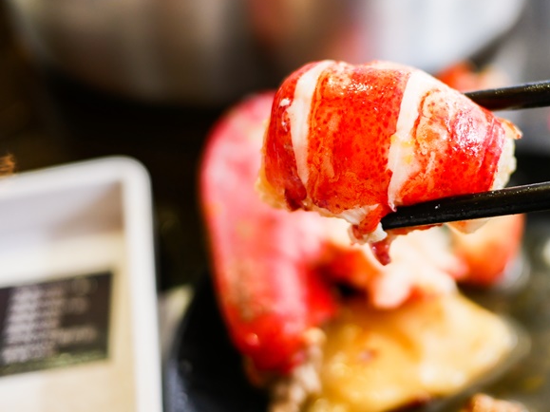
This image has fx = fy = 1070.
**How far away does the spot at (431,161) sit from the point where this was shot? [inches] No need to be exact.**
Looks like 8 in.

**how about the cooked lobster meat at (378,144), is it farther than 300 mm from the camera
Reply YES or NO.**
NO

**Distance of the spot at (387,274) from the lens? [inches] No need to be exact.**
It's 11 in away.

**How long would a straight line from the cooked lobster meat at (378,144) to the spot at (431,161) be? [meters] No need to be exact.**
roughly 0.01 m

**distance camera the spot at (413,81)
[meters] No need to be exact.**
It's roughly 0.21 m from the lens.

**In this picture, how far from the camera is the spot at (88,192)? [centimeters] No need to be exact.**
Maybe 31 cm.

